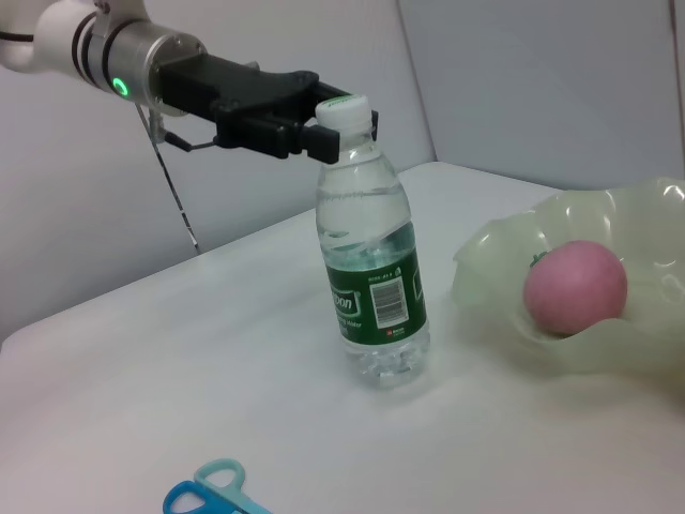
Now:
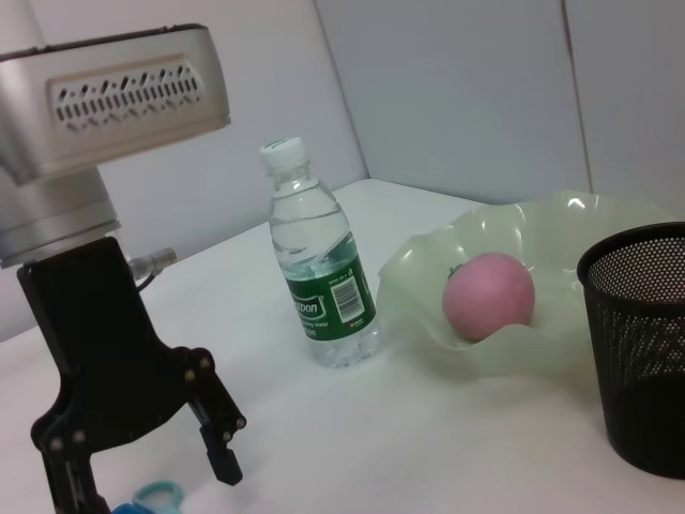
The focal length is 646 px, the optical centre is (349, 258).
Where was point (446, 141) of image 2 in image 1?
[525, 123]
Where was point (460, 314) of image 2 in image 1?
[544, 305]
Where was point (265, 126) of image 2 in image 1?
hidden
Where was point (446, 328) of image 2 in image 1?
[526, 319]
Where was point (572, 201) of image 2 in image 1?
[668, 189]
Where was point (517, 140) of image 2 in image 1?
[605, 123]
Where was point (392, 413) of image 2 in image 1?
[467, 406]
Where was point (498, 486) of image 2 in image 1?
[588, 493]
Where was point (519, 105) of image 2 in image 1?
[611, 85]
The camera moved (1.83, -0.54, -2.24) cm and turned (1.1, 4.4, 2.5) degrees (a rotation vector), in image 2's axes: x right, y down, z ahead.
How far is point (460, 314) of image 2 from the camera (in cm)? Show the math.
Same point in image 1: (544, 305)
Lens distortion: small
With the camera's turn undone = (544, 305) rotated by (-1.1, -4.4, -2.5) degrees = (493, 309)
Disparity in x = 493 - 460 = 33 px
Pixels from centre = 493 - 349 = 144 px
Depth = (focal length * move right - pixels from centre * move ahead) / disparity = (646 * 1.83 - 144 * (-2.24)) / 33 = (1182.18 - (-322.56)) / 33 = 1504.74 / 33 = 45.6 cm
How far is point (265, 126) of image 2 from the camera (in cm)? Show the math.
Same point in image 1: hidden, so can't triangulate
Depth by eye ~ 87.3 cm
